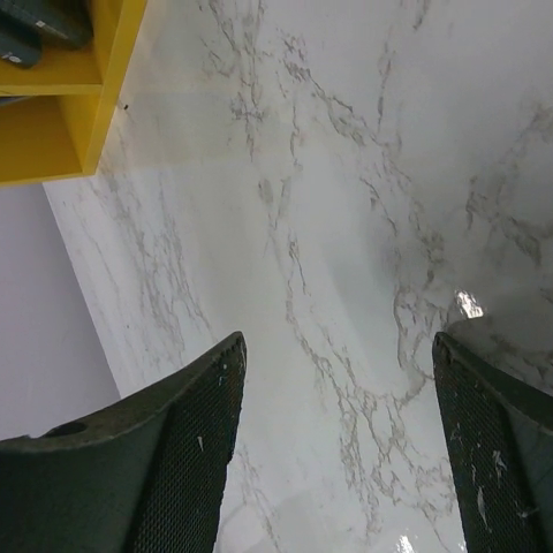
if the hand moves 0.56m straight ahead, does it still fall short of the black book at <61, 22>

No.

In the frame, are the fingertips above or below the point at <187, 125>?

Below.

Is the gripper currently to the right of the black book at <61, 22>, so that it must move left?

Yes.

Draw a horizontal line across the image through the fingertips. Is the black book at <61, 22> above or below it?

Above.

